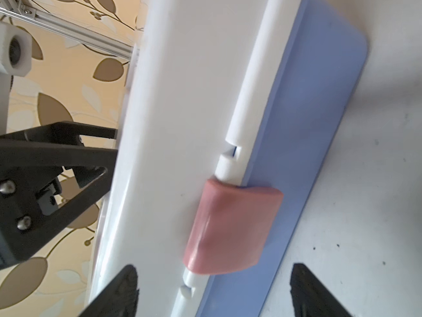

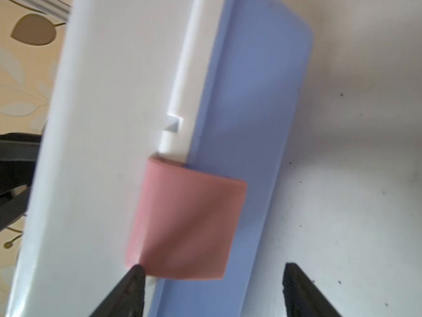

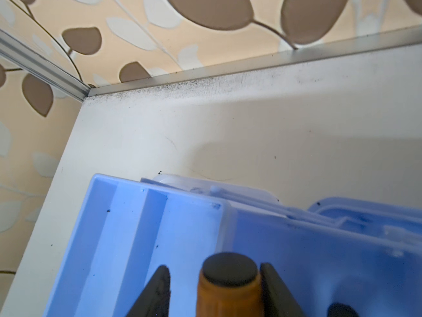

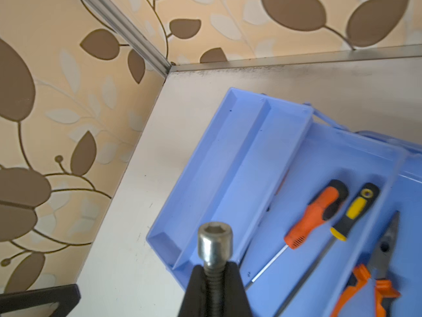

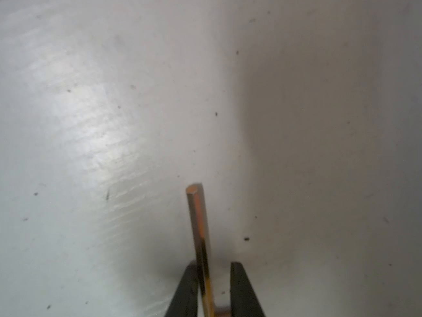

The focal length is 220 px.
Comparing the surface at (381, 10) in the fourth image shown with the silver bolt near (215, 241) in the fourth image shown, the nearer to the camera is the silver bolt near (215, 241) in the fourth image shown.
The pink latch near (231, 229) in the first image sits 121mm from the camera.
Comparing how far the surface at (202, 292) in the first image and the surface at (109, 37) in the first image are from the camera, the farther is the surface at (109, 37) in the first image.
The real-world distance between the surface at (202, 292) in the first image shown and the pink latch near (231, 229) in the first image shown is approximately 44mm.
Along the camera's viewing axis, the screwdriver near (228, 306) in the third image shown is 71mm out.
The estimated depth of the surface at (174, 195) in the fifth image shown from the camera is 82mm.
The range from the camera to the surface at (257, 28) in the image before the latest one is 421mm.
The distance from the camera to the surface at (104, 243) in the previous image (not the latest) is 529mm.
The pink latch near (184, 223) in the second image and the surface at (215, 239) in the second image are 17mm apart.
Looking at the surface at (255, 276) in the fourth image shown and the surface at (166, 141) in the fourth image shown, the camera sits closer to the surface at (255, 276) in the fourth image shown.
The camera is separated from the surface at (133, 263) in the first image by 118mm.
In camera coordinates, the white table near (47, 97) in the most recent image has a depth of 66mm.
